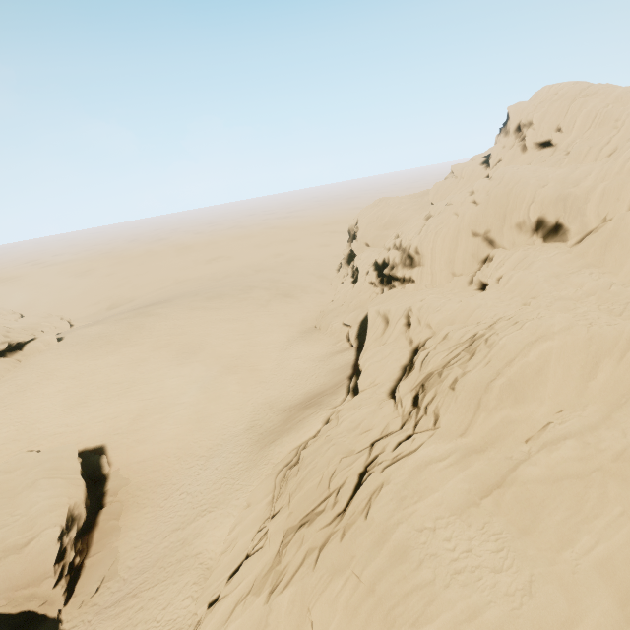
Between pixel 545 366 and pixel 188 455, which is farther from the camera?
pixel 188 455

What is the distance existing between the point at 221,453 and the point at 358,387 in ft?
45.2

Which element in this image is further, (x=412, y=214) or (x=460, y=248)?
(x=412, y=214)

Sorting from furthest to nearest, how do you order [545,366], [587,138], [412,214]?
[412,214]
[587,138]
[545,366]

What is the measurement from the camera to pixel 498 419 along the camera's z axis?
46.7ft

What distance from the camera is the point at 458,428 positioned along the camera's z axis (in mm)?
14516

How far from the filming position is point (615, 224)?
78.9ft

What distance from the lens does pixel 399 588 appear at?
36.3 feet

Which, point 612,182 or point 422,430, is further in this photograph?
point 612,182

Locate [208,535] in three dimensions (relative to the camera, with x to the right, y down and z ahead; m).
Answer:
(-7.28, 15.07, 21.48)

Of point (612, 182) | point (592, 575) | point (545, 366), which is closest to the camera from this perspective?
point (592, 575)

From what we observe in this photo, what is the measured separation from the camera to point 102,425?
98.1 feet

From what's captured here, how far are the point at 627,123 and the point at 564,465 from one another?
31785 millimetres

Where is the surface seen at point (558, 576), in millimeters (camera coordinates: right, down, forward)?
(8296, 8900, 10727)

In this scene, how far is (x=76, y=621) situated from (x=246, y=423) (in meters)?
16.2

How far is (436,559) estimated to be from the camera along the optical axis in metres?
11.2

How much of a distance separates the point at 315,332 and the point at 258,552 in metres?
30.8

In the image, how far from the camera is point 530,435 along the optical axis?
46.6 feet

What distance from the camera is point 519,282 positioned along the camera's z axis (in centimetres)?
2386

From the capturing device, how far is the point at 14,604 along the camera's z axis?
60.4ft

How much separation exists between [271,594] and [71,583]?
1592cm

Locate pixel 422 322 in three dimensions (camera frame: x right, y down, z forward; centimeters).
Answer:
(843, 58, 2464)

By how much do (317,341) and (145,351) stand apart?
71.7 feet
